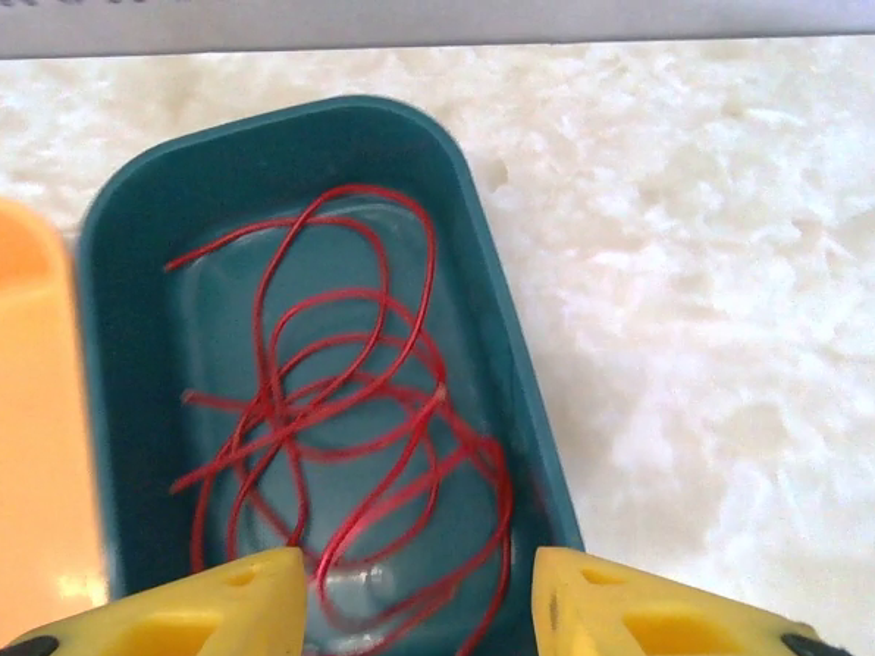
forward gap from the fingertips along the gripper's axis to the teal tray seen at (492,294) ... 14 centimeters
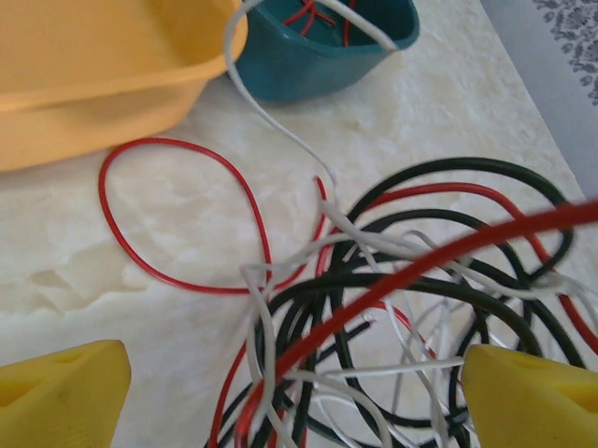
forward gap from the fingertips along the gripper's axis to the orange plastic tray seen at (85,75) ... 14 centimeters
